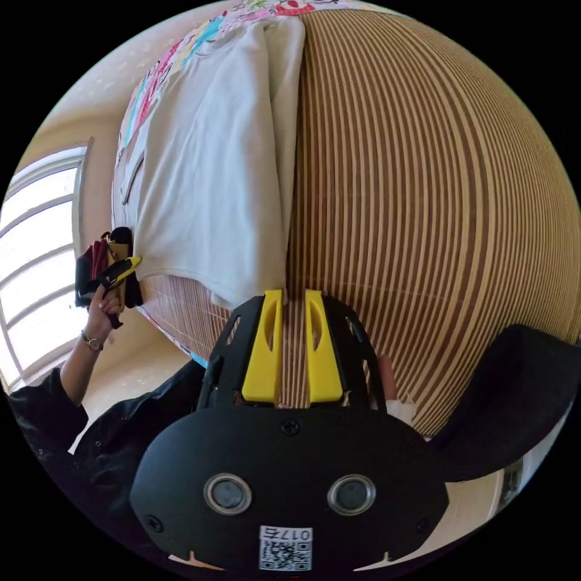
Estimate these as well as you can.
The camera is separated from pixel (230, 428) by 4 cm.
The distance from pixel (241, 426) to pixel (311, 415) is 2 cm.
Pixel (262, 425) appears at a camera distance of 4 cm.
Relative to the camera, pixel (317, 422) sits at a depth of 5 cm.
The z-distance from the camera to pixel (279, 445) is 4 cm.
